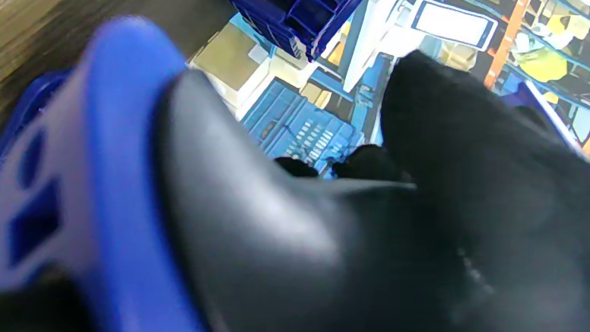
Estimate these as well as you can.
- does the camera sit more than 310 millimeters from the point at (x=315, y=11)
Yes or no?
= Yes
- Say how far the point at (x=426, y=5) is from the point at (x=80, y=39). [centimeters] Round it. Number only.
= 66
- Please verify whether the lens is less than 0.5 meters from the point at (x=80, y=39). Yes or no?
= Yes
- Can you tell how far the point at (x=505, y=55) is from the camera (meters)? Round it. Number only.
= 0.79
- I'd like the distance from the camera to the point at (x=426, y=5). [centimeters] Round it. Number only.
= 79
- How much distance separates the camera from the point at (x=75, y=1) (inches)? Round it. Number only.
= 11
